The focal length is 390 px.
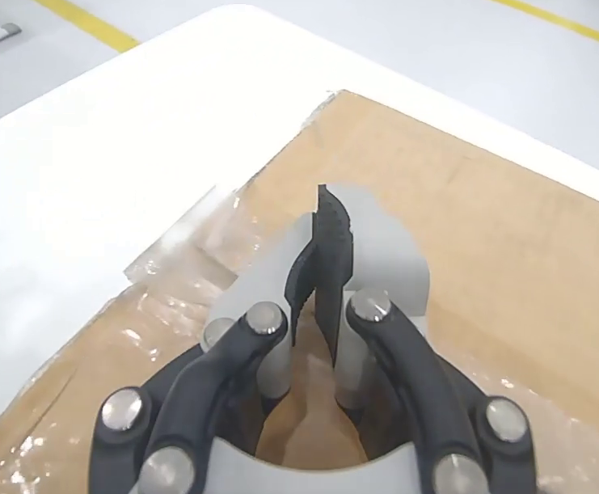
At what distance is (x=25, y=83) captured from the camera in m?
1.395

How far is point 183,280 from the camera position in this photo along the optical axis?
14.4 cm

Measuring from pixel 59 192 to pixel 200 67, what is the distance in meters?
0.224

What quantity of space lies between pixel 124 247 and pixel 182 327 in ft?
0.780

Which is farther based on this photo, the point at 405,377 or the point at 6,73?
the point at 6,73

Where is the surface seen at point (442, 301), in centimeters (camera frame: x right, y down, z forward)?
(5.1, 2.0, 14.0)

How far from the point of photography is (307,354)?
0.127 m

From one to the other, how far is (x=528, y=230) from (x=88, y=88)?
49.3 centimetres

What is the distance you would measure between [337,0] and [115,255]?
5.924 ft

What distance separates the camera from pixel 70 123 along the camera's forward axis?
42.4 cm

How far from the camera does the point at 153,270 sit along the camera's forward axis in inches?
5.73

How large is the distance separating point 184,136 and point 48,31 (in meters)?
1.676

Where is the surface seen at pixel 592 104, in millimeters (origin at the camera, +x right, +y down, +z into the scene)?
(1107, -535, 1330)

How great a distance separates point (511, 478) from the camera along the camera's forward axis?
2.49 inches

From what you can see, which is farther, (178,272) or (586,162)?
(586,162)

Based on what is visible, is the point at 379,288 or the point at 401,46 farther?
the point at 401,46

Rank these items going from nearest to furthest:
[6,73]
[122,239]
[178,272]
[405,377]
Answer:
[405,377], [178,272], [122,239], [6,73]

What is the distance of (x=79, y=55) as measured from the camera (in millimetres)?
1485

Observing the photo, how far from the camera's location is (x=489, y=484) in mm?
63

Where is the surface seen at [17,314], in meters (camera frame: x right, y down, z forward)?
(-0.221, 0.052, 0.313)

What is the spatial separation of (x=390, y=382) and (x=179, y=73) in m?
0.487

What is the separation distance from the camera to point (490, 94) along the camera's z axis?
53.44 inches

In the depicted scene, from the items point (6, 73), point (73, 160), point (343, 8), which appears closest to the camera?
point (73, 160)
